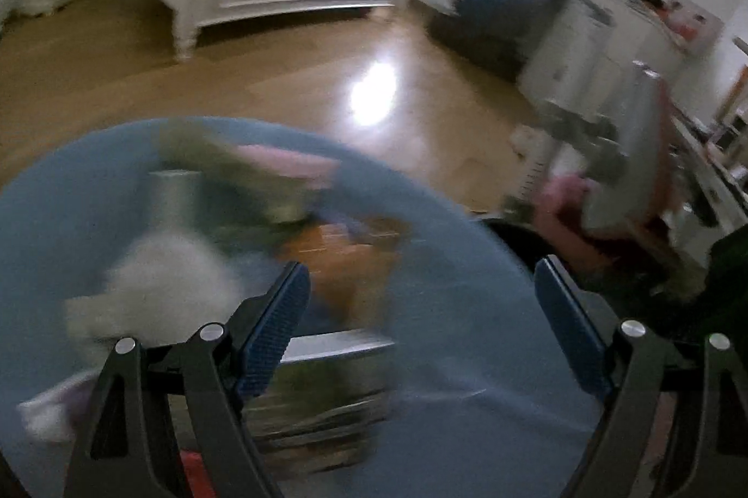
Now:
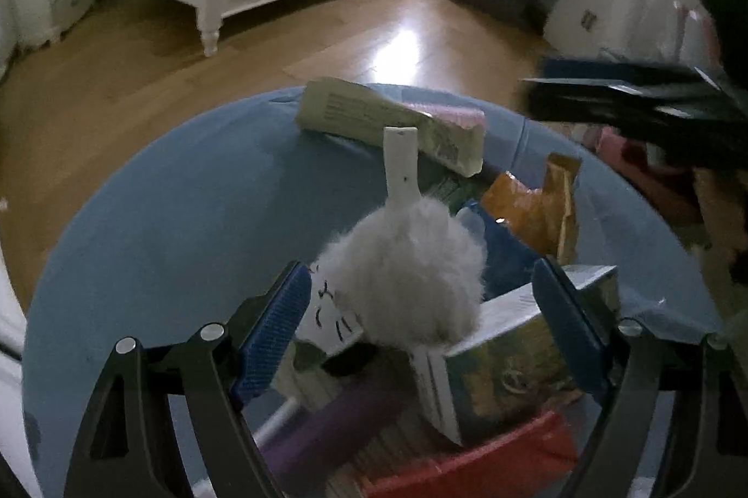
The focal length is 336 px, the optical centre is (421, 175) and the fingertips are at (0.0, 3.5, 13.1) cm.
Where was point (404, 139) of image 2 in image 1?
[168, 183]
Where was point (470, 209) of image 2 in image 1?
[266, 254]
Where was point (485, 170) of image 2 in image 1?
[310, 219]
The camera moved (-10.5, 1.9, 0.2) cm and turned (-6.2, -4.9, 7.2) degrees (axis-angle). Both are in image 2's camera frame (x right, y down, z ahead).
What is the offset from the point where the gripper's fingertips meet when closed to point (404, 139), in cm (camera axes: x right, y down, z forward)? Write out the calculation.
Same point in image 1: (168, 183)
Lens distortion: too large to triangulate
Depth ≈ 13.5 cm
Right of the camera = (x - centre x) · depth / focal length = (404 - 421) · 13.5 / 336 = -0.7 cm
Down from the camera = (y - centre y) · depth / focal length = (139 - 175) · 13.5 / 336 = -1.4 cm
From the fingertips = (right, down, depth) - fingertips = (-0.7, -1.4, 13.5) - (0.0, 3.5, 13.1) = (-0.7, -4.9, 0.4) cm
If I closed now, would that point be between the fingertips? no
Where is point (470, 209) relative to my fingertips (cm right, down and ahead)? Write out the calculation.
Same point in image 1: (266, 254)
Lens distortion: too large to triangulate
Depth ≈ 18.5 cm
Right of the camera = (x - centre x) · depth / focal length = (470 - 421) · 18.5 / 336 = 2.7 cm
Down from the camera = (y - centre y) · depth / focal length = (209 - 175) · 18.5 / 336 = 1.9 cm
From the fingertips = (right, down, depth) - fingertips = (2.7, 1.9, 18.5) - (0.0, 3.5, 13.1) = (2.7, -1.6, 5.4) cm
If I closed now, would that point be between the fingertips? no
